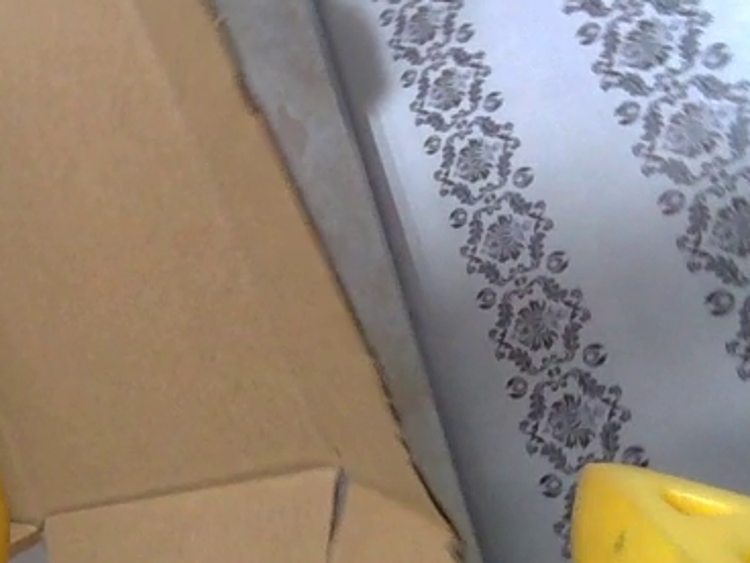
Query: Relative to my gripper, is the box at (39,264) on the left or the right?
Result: left
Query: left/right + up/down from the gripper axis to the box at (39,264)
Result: left 6.5 centimeters, then down 3.2 centimeters
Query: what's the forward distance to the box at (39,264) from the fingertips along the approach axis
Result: 11.3 centimeters
